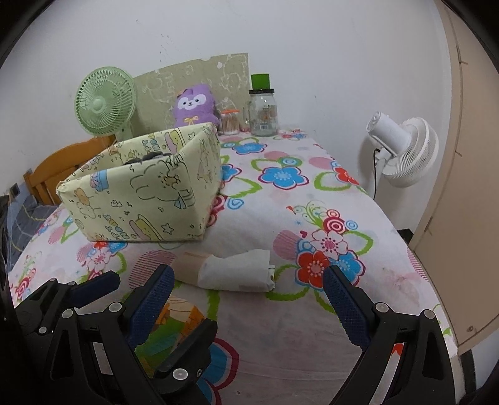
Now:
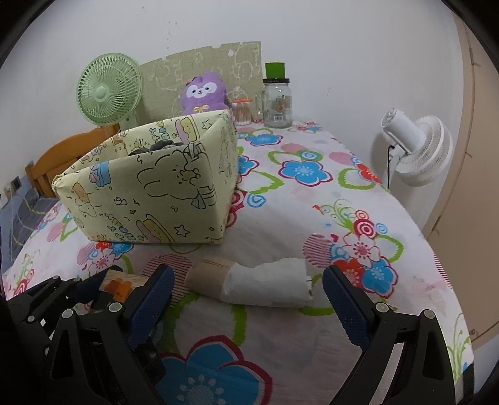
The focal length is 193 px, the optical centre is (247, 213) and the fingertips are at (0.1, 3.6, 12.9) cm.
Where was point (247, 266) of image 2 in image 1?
[220, 257]
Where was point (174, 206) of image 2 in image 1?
[160, 207]
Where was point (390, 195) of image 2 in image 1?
[366, 195]
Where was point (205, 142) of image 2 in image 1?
[183, 153]
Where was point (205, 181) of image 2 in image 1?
[185, 185]
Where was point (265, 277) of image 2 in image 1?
[235, 265]
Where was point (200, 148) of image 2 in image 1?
[179, 158]
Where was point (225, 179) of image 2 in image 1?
[205, 185]
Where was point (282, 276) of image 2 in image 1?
[249, 265]
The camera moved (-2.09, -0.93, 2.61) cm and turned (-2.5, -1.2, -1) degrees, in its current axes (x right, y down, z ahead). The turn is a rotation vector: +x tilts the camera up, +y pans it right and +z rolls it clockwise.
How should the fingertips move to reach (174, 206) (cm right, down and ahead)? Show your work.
Match in image 1: (160, 207)
Lens distortion: small
With the camera's turn undone = (160, 207) rotated by (2.5, 1.2, 1) degrees = (165, 197)
Disparity in x = 165 − 174 = -9 px, too small to triangulate
Depth by eye ≈ 14.7 cm
Right of the camera ≈ -5.9 cm
Down from the camera ≈ -0.6 cm
From the fingertips = (right, down, depth) − fingertips = (-5.9, -0.6, 14.7) − (0.1, 3.6, 12.9) = (-6.0, -4.2, 1.8) cm
Between the fingers? no
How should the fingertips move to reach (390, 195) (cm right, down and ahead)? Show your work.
Match in image 1: (366, 195)
Lens distortion: too large to triangulate
Depth by eye ≈ 21.9 cm
Right of the camera ≈ 20.4 cm
Down from the camera ≈ -2.6 cm
From the fingertips = (right, down, depth) − fingertips = (20.4, -2.6, 21.9) − (0.1, 3.6, 12.9) = (20.3, -6.2, 9.0) cm
Between the fingers? no
